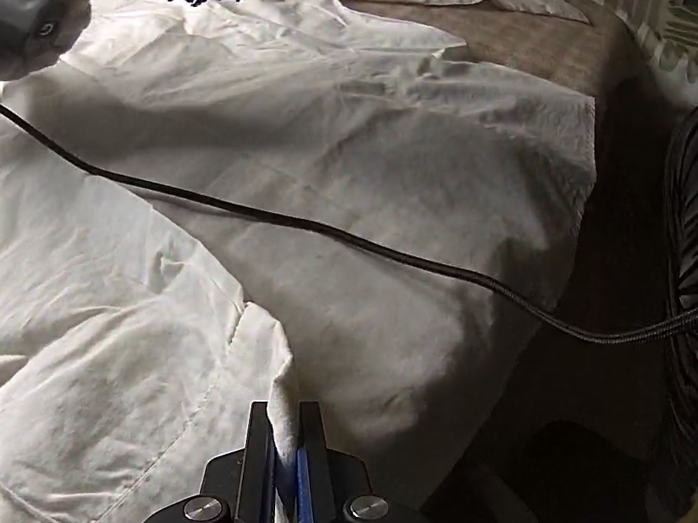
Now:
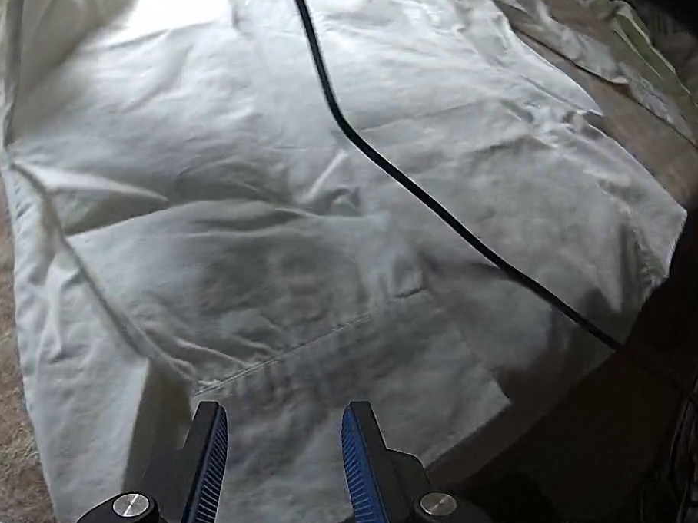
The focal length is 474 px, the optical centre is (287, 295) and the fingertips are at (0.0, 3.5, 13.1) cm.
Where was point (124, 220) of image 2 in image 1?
out of view
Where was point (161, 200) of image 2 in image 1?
[16, 360]
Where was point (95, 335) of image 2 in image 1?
out of view
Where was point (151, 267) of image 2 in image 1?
[9, 437]
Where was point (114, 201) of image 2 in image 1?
out of view
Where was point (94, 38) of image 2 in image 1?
out of view
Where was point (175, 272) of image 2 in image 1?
[28, 433]
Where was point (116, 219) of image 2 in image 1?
out of view
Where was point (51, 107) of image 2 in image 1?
out of view
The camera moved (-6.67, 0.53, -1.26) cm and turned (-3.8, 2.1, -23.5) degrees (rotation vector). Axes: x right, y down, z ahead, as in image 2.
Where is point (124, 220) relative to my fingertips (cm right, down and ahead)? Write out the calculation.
In image 1: out of view, so can't triangulate
Estimated depth ≈ 16.5 cm
Right of the camera ≈ -6.0 cm
Down from the camera ≈ -2.7 cm
Offset = (right, down, depth) - fingertips = (-6.0, -2.7, 16.5) - (0.0, 3.5, 13.1) = (-6.0, -6.2, 3.4) cm
Between the fingers? no
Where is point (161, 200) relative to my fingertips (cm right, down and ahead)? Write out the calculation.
In image 1: (16, 360)
Lens distortion: too large to triangulate
Estimated depth ≈ 17.4 cm
Right of the camera ≈ -4.8 cm
Down from the camera ≈ -3.6 cm
Offset = (right, down, depth) - fingertips = (-4.8, -3.6, 17.4) - (0.0, 3.5, 13.1) = (-4.8, -7.1, 4.3) cm
Between the fingers? no
